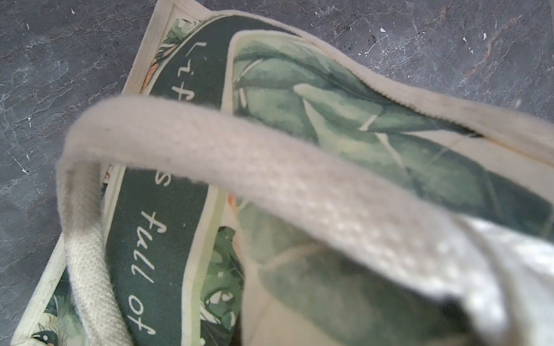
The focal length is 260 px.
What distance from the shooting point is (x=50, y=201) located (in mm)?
245

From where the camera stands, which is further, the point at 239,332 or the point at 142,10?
the point at 142,10

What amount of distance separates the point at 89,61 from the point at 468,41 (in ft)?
1.720

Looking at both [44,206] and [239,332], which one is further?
[44,206]

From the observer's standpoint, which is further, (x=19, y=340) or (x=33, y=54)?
(x=19, y=340)

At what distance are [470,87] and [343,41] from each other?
0.787ft

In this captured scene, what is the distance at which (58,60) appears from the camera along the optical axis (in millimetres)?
232

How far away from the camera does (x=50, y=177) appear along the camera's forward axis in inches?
9.54

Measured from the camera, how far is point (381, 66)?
36.3 centimetres

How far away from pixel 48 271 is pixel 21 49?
197mm

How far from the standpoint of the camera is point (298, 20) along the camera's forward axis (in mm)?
313

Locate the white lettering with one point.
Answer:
(143, 232)

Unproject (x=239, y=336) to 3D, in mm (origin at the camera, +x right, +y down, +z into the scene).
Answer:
(-10, 41, 73)

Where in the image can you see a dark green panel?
(153, 272)

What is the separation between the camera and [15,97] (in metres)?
0.225

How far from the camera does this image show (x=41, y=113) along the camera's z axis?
0.233 metres

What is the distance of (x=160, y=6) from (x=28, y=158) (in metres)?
0.189

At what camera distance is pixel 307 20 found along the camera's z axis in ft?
1.041

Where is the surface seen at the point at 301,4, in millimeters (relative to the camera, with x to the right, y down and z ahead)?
(29, -195, 312)
